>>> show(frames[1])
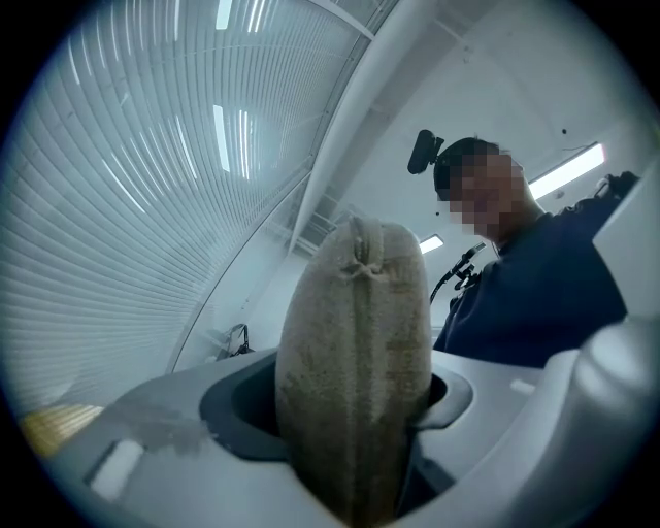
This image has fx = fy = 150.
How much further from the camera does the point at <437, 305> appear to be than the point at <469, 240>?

around 0.7m

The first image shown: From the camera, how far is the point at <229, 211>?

around 0.6m

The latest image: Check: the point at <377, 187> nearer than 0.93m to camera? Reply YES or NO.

NO

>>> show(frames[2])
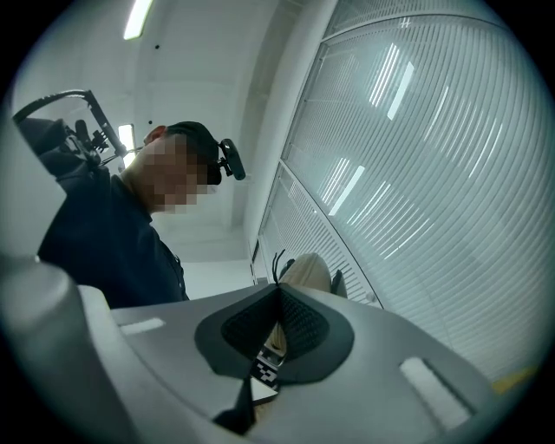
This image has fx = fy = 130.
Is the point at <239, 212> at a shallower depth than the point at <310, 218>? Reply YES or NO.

NO

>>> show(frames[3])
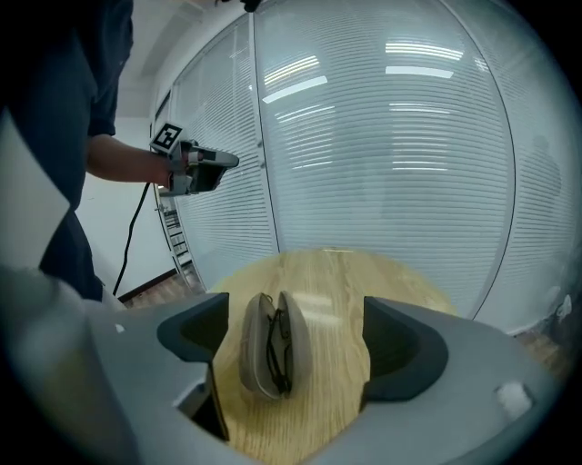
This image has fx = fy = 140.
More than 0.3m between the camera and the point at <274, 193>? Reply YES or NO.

YES

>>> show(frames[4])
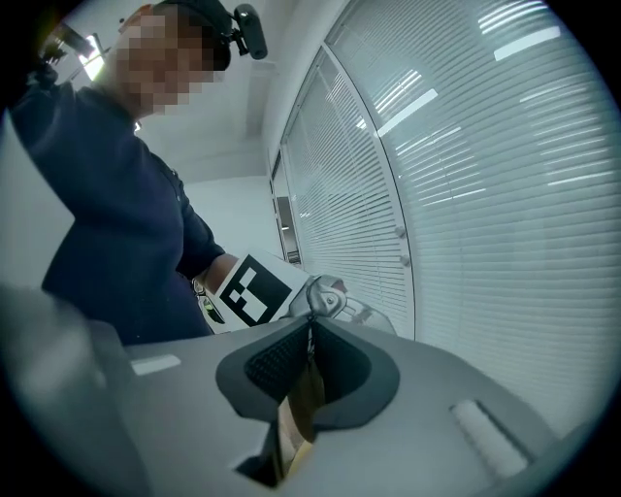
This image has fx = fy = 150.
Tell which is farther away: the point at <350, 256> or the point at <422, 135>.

the point at <350, 256>

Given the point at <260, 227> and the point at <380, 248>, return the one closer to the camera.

the point at <380, 248>

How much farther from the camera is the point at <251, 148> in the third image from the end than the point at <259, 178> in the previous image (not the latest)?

1.4m

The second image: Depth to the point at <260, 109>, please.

around 1.6m

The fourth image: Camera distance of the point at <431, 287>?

around 0.4m

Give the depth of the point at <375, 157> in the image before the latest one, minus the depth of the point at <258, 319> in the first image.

-2.5m

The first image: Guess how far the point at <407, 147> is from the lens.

around 1.6m

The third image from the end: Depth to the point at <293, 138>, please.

around 1.0m

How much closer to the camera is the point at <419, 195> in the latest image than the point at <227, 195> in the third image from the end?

2.1m

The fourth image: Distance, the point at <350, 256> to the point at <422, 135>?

around 0.6m

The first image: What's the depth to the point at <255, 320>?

around 2.8m

